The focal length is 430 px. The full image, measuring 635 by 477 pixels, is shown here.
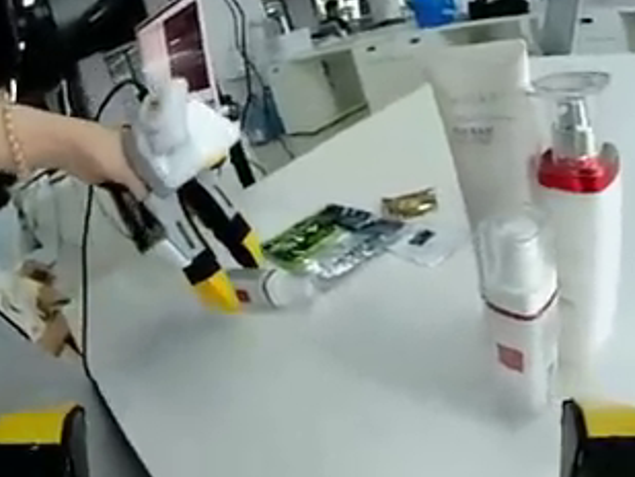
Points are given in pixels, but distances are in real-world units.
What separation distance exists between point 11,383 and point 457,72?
389 mm

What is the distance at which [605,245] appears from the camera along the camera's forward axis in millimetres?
181

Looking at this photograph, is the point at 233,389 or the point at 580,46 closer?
the point at 233,389

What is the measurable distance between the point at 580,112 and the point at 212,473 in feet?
0.966

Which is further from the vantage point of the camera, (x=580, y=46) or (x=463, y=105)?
(x=580, y=46)

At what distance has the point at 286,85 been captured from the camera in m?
3.763

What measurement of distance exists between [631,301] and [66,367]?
19.66 inches

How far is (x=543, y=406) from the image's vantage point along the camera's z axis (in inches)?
8.12

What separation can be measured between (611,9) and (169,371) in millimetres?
2449

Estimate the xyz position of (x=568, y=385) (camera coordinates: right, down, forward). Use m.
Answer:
(0.148, 0.089, 0.217)

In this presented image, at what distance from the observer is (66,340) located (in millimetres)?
740

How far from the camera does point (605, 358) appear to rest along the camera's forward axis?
8.64 inches

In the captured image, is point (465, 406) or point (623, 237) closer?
point (465, 406)

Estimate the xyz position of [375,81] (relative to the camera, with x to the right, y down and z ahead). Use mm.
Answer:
(424, -1160, 3043)

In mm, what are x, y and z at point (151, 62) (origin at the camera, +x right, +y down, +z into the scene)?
(-384, -399, 885)

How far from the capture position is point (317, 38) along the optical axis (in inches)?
163.92

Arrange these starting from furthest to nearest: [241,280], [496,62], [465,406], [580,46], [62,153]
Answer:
1. [580,46]
2. [241,280]
3. [62,153]
4. [465,406]
5. [496,62]

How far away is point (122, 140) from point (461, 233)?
32.0 centimetres

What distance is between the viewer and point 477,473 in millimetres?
195

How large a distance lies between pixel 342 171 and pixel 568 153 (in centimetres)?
50.2

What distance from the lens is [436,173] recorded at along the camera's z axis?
0.544 meters

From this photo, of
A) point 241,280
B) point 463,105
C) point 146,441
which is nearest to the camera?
point 463,105

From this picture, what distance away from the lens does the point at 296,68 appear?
367.5cm
